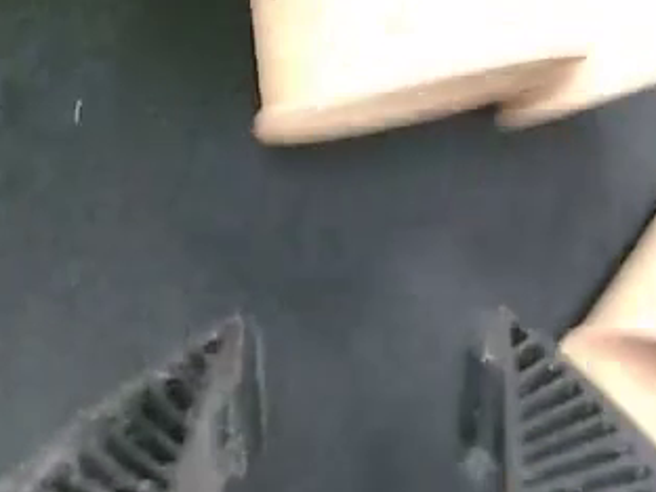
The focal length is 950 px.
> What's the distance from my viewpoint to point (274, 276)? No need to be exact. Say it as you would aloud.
Twenty-three centimetres
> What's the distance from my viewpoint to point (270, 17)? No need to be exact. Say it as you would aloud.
Twenty centimetres
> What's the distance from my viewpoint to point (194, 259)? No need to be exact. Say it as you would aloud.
Twenty-two centimetres
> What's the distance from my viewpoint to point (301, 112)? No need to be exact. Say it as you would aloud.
Twenty centimetres
